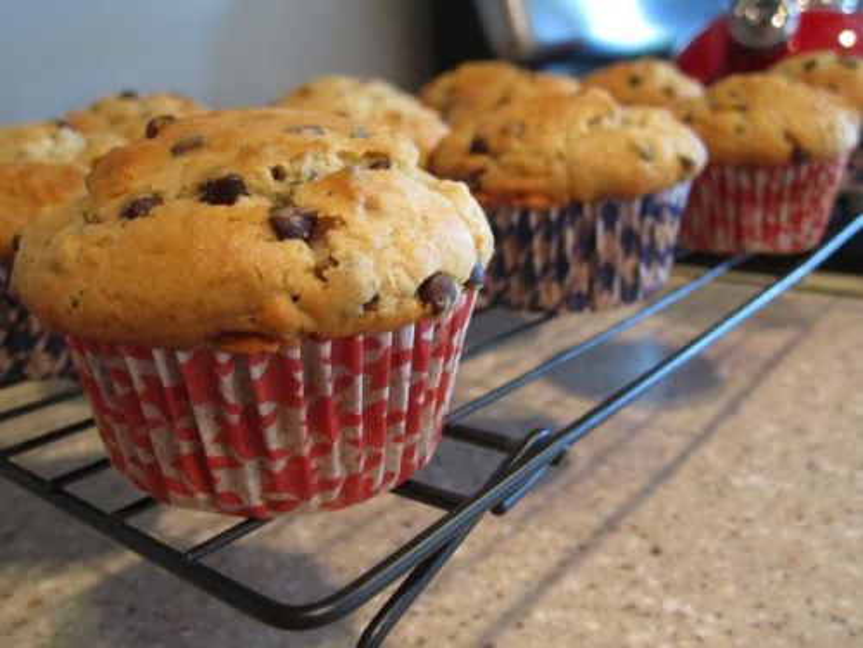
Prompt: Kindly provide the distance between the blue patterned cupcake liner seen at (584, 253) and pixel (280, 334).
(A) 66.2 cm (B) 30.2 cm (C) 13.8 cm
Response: C

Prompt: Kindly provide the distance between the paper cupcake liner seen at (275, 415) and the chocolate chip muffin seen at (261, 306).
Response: 2.5 cm.

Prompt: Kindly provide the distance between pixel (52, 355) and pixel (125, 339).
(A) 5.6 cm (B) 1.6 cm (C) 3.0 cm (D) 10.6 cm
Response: D

